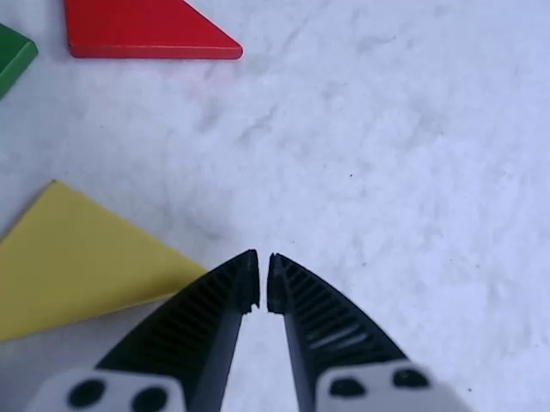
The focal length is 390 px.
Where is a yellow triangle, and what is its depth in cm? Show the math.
Position in the image: (78, 257)
Edges: (72, 188), (105, 313)
Apparent span = √((105 - 72)² + (313 - 188)²) = 129 px
Actual span ≈ 4.5 cm
Depth = focal length × actual span / apparent span = 390 × 4.5 / 129 = 13.6 cm
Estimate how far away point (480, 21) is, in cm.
22.8
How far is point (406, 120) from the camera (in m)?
0.19
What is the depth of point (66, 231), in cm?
13.3
